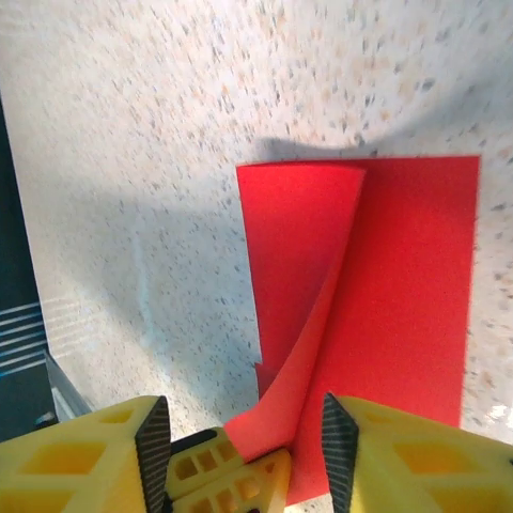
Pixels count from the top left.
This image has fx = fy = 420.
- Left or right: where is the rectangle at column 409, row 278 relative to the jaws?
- right
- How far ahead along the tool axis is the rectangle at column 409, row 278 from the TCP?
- 0.057 m
